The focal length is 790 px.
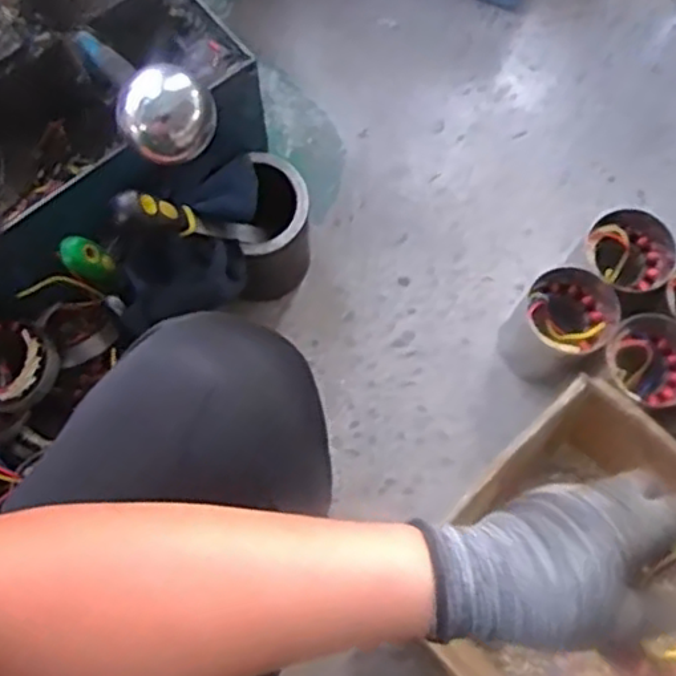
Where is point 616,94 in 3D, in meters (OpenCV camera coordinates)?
(0.356, -0.310, 1.016)

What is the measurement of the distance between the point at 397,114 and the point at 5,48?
0.512 metres

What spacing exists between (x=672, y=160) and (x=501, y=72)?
23.9cm

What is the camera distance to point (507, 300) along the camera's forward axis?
93.0 cm

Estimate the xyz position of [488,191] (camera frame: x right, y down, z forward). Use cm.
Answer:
(18.3, -17.8, 96.5)

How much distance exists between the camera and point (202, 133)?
0.238 metres

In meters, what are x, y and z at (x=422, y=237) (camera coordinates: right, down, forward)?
(0.101, -0.121, 0.943)

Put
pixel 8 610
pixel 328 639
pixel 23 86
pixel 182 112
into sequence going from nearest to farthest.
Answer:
pixel 182 112
pixel 8 610
pixel 328 639
pixel 23 86

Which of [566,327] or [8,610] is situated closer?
[8,610]

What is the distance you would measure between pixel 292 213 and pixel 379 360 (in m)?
0.208

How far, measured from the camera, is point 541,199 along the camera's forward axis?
3.173 feet

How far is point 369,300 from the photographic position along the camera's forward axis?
92.0 centimetres

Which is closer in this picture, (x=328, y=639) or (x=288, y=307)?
(x=328, y=639)

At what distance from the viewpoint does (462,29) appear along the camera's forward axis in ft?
3.367

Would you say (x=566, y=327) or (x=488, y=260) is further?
(x=488, y=260)

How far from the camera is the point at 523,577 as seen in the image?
404mm

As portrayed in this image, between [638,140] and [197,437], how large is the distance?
78.4cm

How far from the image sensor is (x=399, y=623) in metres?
0.394

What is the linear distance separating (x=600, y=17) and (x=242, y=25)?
480mm

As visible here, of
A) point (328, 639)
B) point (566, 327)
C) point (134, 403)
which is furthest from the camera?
point (566, 327)

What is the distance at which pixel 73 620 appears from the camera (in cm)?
33.5

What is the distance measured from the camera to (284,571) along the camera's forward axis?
376 millimetres

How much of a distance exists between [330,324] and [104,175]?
1.021 feet
